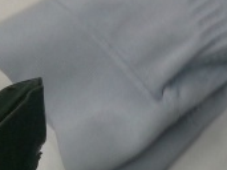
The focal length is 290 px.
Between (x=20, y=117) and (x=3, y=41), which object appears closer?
(x=20, y=117)

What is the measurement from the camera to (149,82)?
157 mm

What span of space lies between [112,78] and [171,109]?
3.7 cm

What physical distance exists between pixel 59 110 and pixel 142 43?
61mm

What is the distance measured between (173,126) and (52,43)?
8.5 cm

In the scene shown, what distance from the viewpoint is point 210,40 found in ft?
0.502

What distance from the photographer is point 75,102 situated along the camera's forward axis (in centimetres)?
16.7

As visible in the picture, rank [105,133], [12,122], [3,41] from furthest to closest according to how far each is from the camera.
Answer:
[3,41], [105,133], [12,122]

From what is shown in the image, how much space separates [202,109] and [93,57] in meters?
0.071

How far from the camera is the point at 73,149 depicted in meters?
0.151

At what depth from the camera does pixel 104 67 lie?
0.541ft

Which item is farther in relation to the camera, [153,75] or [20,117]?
[153,75]

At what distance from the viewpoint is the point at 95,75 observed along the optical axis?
0.546 feet

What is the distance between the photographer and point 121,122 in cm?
15.4

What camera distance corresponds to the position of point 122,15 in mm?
164

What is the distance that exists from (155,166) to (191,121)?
0.112 feet

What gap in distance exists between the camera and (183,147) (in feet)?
0.515

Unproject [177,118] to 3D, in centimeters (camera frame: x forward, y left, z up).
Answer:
(15.8, -3.5, -1.9)

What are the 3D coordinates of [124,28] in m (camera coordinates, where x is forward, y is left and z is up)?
(0.163, -0.006, 0.032)

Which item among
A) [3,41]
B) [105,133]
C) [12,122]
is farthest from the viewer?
[3,41]

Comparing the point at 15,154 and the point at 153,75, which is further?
the point at 153,75

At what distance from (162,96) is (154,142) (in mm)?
26

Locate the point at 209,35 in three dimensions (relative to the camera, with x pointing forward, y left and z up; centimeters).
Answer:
(15.3, -5.2, 2.7)
